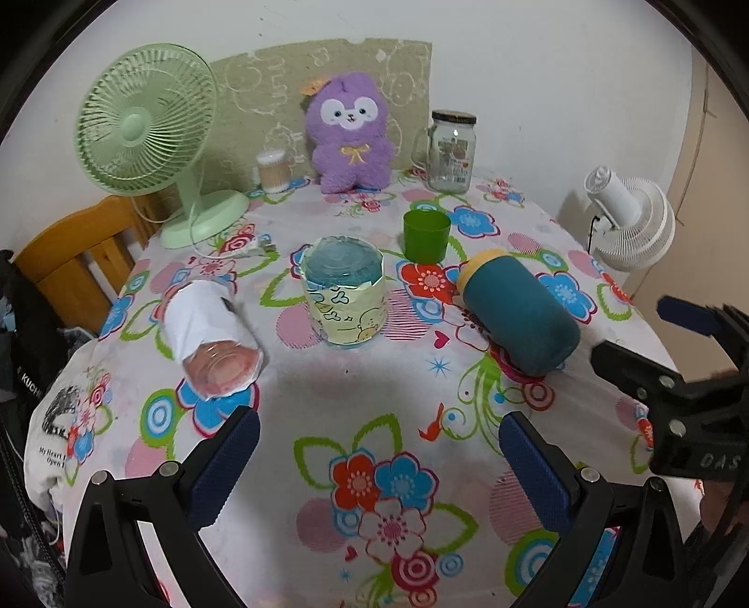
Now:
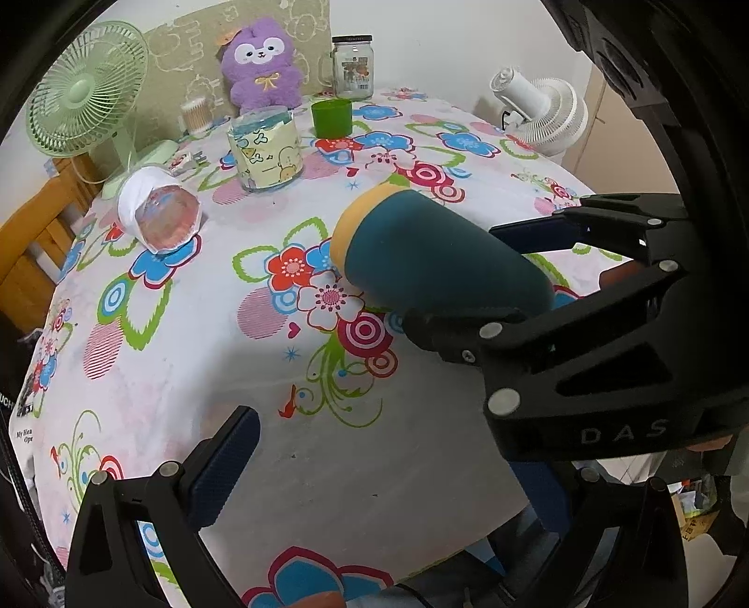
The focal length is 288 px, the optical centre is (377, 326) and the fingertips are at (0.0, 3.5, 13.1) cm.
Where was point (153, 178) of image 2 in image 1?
[205, 321]
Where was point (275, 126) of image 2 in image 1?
[361, 285]
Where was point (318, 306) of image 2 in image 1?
[378, 537]
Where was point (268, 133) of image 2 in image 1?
[351, 293]
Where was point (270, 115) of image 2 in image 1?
[354, 264]
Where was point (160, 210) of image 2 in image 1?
[211, 362]
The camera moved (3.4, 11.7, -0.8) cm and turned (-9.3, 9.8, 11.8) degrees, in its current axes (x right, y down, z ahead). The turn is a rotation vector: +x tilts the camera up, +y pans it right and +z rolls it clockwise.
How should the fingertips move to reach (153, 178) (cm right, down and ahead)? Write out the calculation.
In image 1: (205, 321)
Lens distortion: too large to triangulate
Depth by eye: about 15.7 cm
Right of the camera: about -18.2 cm
Down from the camera: about -12.0 cm
From the fingertips = (right, down, depth) - fingertips = (-18.2, -12.0, 15.7) - (0.0, 3.5, 13.1) = (-18.2, -15.5, 2.6) cm
Would the fingertips close on that exact spot? no
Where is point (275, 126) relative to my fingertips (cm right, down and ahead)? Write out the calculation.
In image 1: (361, 285)
Lens distortion: too large to triangulate
Depth by eye: about 18.6 cm
Right of the camera: about -8.5 cm
Down from the camera: about -16.7 cm
From the fingertips = (right, down, depth) - fingertips = (-8.5, -16.7, 18.6) - (0.0, 3.5, 13.1) = (-8.5, -20.2, 5.5) cm
Would the fingertips close on that exact spot? no
